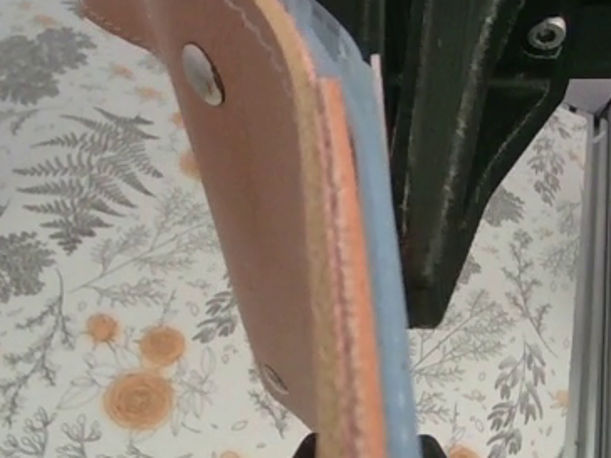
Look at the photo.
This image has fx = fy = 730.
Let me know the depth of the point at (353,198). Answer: Its depth is about 2.8 inches.
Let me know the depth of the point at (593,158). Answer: Its depth is about 28.3 inches.
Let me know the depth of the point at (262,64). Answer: Its depth is about 3.1 inches.
